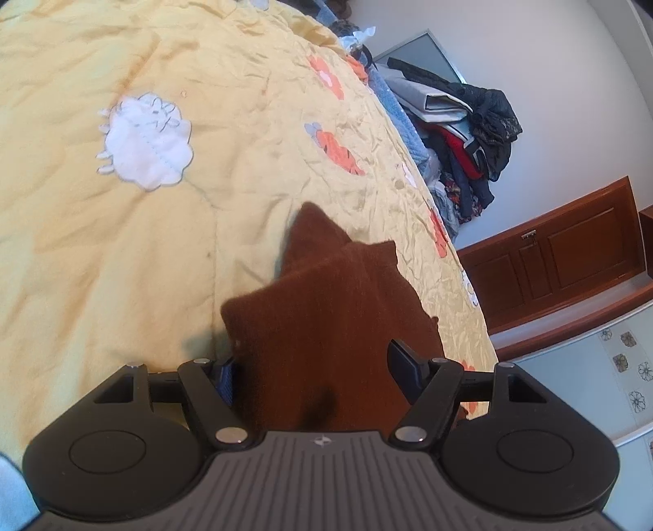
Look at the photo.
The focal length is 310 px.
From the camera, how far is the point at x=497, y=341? Around 235.8cm.
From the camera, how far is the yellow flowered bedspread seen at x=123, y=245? Around 11.4cm.
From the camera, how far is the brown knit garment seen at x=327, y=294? Around 17.5cm.
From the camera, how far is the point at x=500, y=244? Around 220.4cm.
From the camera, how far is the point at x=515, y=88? Around 168.6cm.
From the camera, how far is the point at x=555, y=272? Around 205.2cm.
